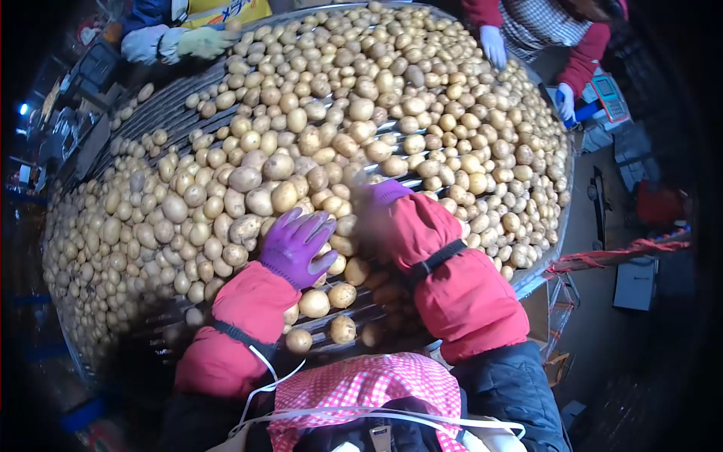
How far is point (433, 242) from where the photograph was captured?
0.968 ft

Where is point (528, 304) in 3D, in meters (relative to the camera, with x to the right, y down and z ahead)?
(0.434, 0.188, 0.450)

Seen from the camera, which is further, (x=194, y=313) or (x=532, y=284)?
(x=532, y=284)

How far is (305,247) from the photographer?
34.7 cm

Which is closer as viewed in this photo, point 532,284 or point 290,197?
point 290,197

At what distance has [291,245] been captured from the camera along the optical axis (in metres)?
0.339

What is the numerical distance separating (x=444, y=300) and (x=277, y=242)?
0.253 metres

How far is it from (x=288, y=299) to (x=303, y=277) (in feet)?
0.144

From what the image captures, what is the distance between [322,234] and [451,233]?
191mm

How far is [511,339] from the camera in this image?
0.207m

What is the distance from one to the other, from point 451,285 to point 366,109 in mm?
370

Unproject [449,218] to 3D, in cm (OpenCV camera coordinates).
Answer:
(12.4, -1.7, 29.9)

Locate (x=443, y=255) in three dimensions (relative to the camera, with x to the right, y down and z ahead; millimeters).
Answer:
(114, 33, 292)

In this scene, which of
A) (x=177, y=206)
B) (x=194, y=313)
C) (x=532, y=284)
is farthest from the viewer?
(x=532, y=284)

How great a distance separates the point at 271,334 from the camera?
31.7cm

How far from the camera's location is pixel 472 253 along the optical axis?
28.1cm

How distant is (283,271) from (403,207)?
0.660 feet

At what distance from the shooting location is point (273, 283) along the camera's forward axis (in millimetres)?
319

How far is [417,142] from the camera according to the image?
476 millimetres

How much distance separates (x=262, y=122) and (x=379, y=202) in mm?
320

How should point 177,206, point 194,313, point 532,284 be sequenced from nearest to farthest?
1. point 177,206
2. point 194,313
3. point 532,284

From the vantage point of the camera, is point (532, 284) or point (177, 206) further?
point (532, 284)

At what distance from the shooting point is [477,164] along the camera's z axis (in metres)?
0.478
